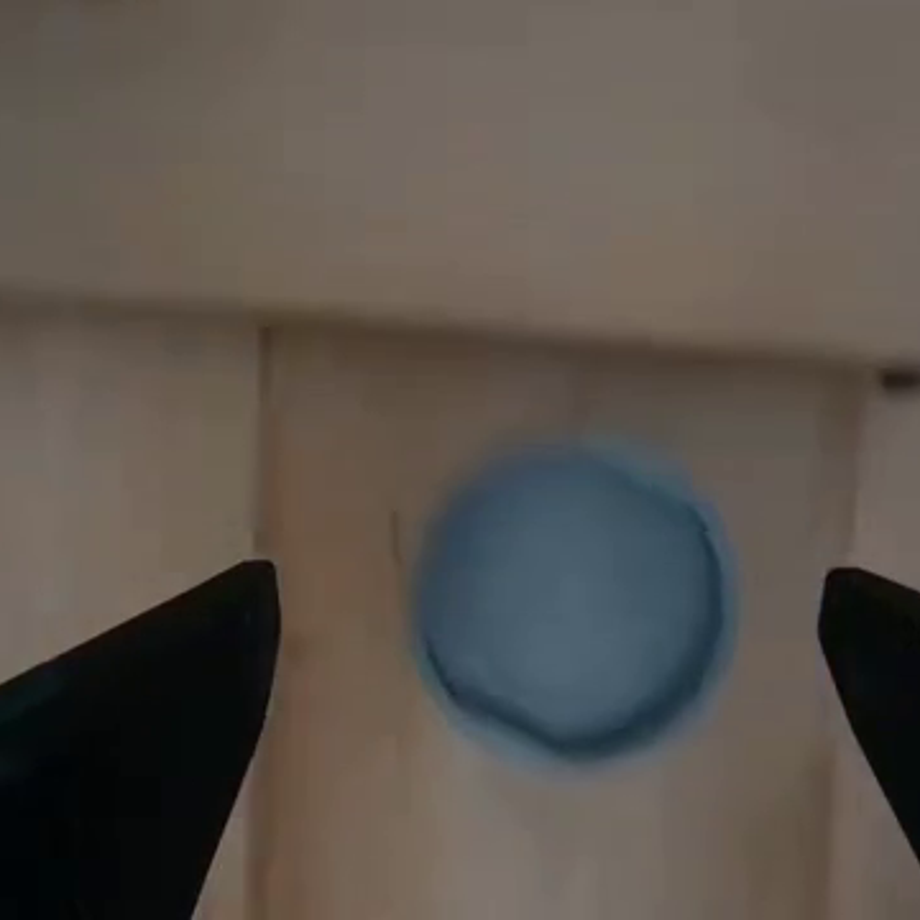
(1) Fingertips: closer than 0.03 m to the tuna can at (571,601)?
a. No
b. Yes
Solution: a.
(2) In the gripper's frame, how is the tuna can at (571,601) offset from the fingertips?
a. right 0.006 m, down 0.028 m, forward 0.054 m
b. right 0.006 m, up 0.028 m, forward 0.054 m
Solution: a.
